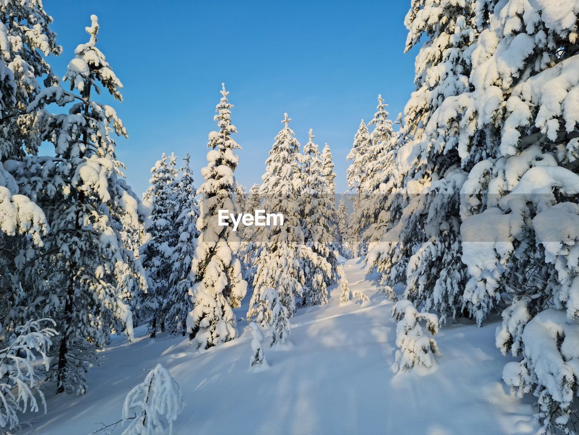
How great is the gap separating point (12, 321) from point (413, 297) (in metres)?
11.1

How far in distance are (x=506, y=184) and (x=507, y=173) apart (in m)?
0.18

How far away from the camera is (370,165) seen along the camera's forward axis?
20844mm

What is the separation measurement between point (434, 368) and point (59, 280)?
1031 cm

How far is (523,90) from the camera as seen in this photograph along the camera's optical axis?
4.84m

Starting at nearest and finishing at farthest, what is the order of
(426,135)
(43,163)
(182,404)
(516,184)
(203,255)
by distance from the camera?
(516,184) → (182,404) → (426,135) → (43,163) → (203,255)

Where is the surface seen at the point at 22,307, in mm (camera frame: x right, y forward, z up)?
(-7420, 8797, -2498)

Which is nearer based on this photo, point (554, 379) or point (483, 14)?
point (554, 379)

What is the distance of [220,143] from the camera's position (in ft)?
54.1

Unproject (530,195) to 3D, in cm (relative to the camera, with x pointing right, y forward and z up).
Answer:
(328, 430, 29)

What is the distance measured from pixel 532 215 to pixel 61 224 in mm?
11226

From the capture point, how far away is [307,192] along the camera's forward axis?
2133 cm

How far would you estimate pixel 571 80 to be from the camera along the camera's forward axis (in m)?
4.15

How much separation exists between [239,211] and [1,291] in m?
9.62

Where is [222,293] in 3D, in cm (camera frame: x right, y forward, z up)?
(-337, 1595, -382)

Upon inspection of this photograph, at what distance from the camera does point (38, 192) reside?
8.96 metres

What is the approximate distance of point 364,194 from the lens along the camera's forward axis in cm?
2569

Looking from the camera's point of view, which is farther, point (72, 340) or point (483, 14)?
point (72, 340)

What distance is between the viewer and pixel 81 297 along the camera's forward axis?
956 cm

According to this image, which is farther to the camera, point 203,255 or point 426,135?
point 203,255

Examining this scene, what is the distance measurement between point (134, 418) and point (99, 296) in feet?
17.3

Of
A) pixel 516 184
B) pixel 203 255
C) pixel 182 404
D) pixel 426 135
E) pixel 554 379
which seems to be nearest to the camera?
pixel 554 379

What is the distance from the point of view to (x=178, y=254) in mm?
21469
